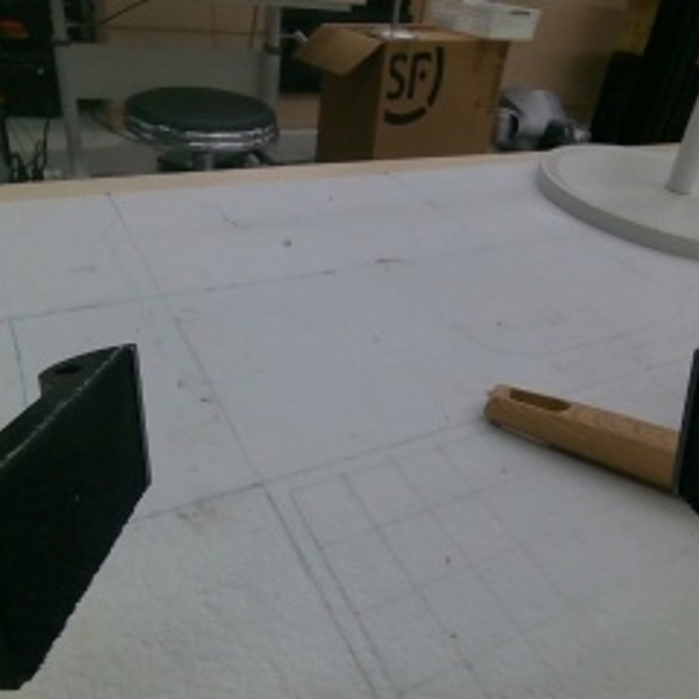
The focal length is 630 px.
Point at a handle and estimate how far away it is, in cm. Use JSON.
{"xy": [618, 441], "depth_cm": 22.2}
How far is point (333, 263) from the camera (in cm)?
34.0
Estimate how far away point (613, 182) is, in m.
0.478
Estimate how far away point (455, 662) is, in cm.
16.0
